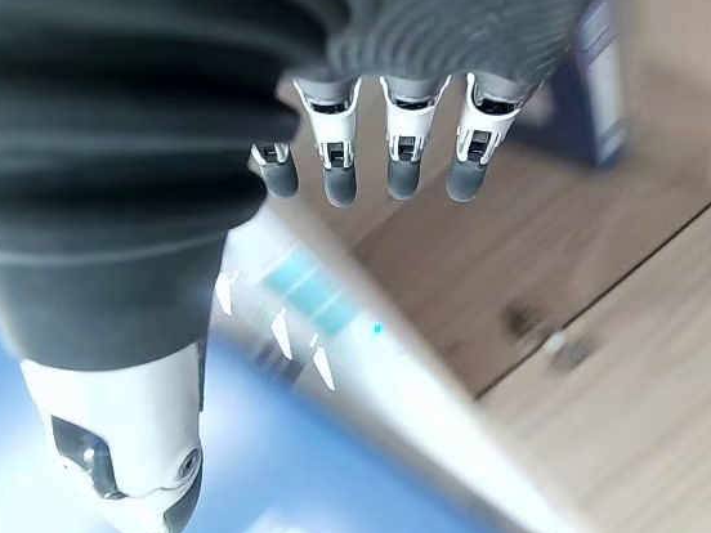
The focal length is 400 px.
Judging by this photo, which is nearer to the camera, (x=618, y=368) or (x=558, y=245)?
(x=618, y=368)

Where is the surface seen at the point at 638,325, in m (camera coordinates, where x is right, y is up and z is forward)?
(0.302, -0.063, 0.463)

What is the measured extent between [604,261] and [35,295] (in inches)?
21.88

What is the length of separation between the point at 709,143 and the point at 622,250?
0.129m

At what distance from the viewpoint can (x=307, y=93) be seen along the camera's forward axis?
13.0 centimetres

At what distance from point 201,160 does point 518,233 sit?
55.9cm

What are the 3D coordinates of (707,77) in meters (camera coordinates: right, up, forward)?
(0.319, 0.171, 0.398)

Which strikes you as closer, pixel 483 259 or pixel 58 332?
pixel 58 332

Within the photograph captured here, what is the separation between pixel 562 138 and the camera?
553 mm

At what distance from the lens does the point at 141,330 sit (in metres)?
0.069

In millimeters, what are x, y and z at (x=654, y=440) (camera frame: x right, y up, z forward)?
(293, -172, 420)

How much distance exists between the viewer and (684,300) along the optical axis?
46.1cm

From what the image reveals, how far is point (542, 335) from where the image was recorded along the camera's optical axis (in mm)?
483

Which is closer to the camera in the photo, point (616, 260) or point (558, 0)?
point (558, 0)

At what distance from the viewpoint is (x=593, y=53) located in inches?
18.26

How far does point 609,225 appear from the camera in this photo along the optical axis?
1.708 feet

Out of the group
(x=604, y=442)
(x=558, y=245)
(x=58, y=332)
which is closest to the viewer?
(x=58, y=332)

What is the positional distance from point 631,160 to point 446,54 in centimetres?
55.8

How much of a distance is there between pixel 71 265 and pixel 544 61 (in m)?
0.100

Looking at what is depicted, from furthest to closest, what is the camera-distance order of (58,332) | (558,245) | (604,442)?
(558,245) → (604,442) → (58,332)

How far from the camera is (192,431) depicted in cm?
9.6

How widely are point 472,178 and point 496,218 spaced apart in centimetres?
44.6

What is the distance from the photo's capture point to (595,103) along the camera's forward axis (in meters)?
0.503
